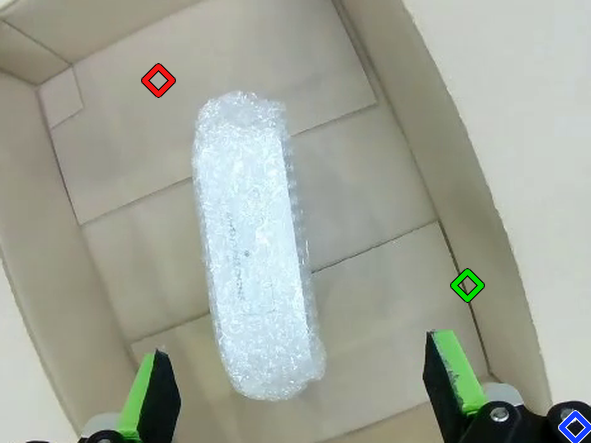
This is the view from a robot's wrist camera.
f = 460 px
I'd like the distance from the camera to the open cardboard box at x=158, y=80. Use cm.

31.5 centimeters

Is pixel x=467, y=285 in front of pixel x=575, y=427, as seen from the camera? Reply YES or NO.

NO

